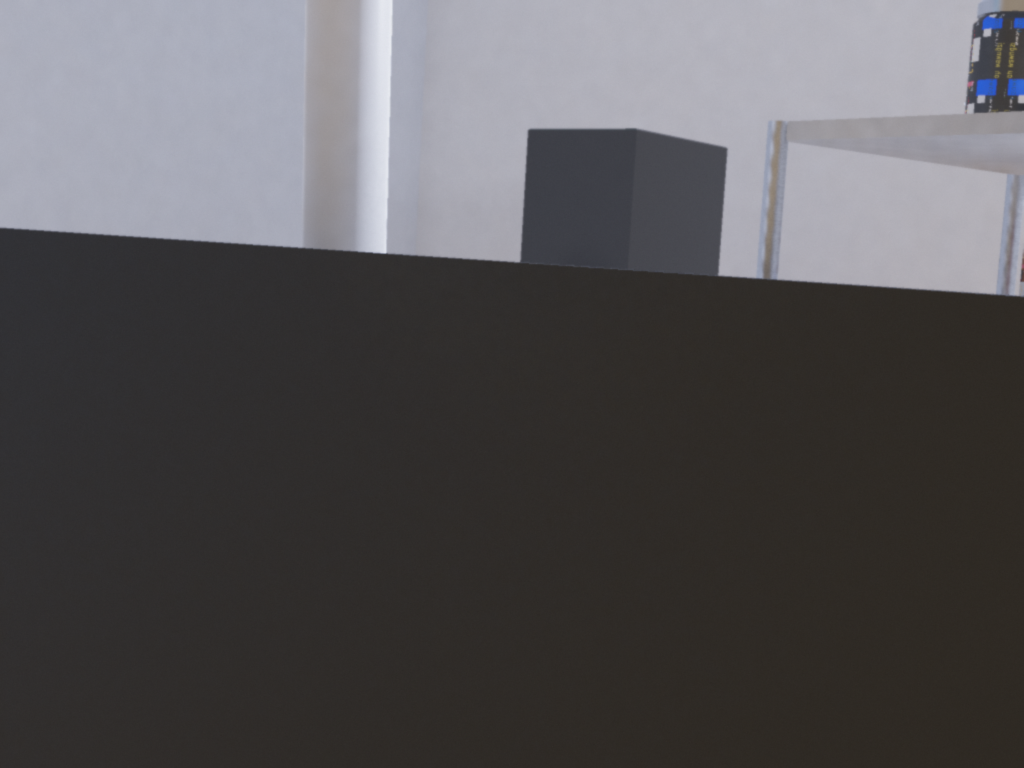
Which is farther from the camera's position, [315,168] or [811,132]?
[811,132]

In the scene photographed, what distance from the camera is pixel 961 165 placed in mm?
1388

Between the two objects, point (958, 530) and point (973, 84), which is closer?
point (958, 530)

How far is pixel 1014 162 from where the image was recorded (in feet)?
4.305

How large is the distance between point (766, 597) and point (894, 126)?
587 millimetres

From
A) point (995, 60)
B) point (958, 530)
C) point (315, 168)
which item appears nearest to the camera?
point (958, 530)

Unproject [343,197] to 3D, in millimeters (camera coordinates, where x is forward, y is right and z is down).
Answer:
(1048, -134, -148)

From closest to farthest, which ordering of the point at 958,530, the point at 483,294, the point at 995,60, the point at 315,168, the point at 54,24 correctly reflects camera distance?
the point at 958,530 → the point at 483,294 → the point at 315,168 → the point at 995,60 → the point at 54,24

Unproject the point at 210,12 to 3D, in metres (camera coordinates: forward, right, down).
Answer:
(4.130, -0.941, -1.160)

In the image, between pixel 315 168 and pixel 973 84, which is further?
pixel 973 84

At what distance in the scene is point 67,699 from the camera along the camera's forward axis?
3.336 ft

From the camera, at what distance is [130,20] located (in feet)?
12.551

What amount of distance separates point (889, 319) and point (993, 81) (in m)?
0.649

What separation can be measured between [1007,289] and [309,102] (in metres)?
0.849

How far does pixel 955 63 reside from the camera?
440.0cm

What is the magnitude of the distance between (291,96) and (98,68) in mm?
911

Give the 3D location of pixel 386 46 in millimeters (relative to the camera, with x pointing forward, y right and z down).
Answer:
(1053, -100, -269)

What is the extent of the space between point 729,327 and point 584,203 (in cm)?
253.0

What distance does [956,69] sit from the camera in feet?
14.434

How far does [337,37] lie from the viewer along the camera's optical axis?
1030 millimetres

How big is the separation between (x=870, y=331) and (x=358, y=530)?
354 mm

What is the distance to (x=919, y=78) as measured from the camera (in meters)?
4.454

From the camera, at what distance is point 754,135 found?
15.486 feet
